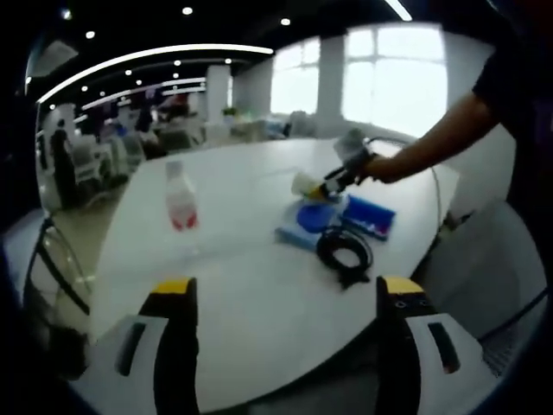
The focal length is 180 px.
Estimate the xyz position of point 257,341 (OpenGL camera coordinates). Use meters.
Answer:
(-0.033, -0.173, -0.182)

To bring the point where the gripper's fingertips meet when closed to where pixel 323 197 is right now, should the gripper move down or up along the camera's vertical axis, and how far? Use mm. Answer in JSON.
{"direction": "up", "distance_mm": 64}

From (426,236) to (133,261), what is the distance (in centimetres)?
68.3

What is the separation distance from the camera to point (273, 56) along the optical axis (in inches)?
148.42

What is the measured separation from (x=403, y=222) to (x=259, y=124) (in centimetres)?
330.7

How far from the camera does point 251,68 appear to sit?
4.612 m

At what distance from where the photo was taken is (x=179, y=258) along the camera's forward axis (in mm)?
292

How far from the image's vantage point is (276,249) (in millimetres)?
338

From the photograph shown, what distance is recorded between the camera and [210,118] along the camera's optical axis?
15.631ft

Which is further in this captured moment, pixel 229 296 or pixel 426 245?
pixel 426 245

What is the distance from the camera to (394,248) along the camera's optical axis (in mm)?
341

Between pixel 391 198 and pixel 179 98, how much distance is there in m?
6.040

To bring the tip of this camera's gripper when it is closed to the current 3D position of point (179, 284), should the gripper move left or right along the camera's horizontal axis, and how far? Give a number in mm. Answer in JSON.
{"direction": "left", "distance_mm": 59}

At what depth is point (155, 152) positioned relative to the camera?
183.3 centimetres

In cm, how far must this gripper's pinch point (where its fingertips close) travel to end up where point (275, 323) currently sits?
13.7

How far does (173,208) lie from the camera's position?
24.9 cm

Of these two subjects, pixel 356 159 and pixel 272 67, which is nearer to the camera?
pixel 356 159

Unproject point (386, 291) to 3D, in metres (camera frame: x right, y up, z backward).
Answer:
(0.060, -0.052, -0.086)

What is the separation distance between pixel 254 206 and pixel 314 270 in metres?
0.247

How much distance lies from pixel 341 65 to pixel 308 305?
135.80 inches

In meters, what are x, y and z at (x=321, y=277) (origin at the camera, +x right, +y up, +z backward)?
(0.062, -0.123, -0.281)

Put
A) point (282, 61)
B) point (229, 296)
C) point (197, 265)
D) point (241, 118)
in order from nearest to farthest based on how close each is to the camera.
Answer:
point (229, 296)
point (197, 265)
point (241, 118)
point (282, 61)

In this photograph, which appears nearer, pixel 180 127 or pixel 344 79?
pixel 180 127

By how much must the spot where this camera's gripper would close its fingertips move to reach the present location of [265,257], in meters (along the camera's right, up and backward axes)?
(-0.031, -0.046, -0.195)

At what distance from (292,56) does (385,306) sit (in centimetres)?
476.3

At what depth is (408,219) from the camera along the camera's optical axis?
444 millimetres

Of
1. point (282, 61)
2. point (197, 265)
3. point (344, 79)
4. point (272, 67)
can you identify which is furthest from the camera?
point (272, 67)
